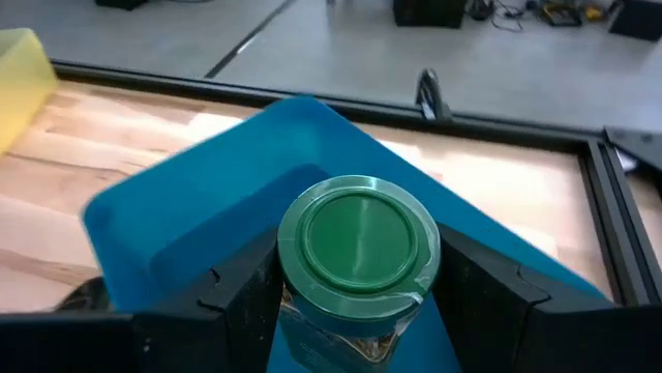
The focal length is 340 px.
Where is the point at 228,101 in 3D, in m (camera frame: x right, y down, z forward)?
(-0.122, -0.102, 0.405)

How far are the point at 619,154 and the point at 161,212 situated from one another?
0.39 m

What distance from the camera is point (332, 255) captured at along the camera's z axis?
0.09 m

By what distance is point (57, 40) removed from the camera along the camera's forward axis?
2598 millimetres

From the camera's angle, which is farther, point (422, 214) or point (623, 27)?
point (623, 27)

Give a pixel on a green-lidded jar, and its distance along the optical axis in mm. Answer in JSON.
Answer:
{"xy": [359, 244], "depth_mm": 90}

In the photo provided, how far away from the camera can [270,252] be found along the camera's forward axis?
0.279 feet

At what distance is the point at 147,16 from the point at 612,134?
341.5 centimetres

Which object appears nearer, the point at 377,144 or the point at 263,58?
the point at 377,144

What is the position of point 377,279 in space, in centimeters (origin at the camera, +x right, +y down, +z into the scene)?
(1.2, 2.3, 8.4)

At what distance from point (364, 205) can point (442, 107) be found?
26.6 cm

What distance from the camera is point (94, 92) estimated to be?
44.0cm

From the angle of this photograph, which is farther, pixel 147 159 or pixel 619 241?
pixel 147 159

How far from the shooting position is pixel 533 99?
5.856ft

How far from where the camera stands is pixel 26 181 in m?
0.33

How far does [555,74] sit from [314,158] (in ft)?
7.15

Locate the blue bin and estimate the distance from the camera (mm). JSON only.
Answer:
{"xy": [187, 208], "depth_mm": 272}

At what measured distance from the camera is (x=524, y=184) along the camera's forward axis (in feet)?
0.97

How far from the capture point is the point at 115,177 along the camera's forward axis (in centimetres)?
33.0
